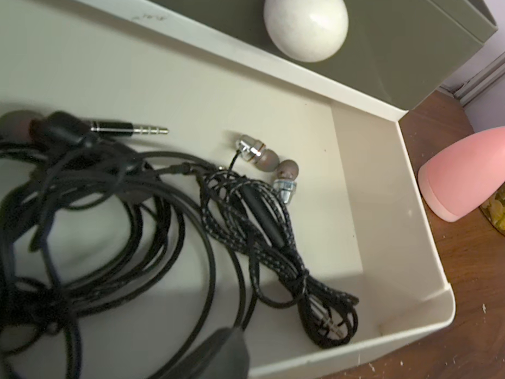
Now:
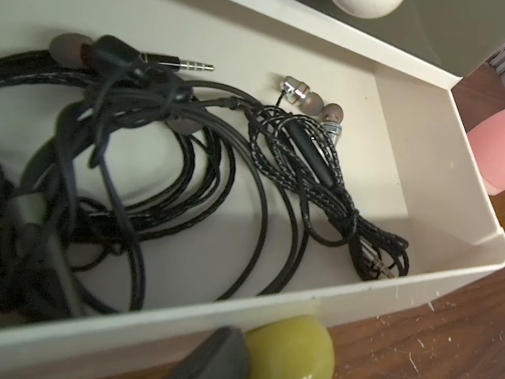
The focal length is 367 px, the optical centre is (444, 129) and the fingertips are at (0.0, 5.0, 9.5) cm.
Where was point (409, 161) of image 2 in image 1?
[362, 208]
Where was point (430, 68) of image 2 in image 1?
[379, 103]
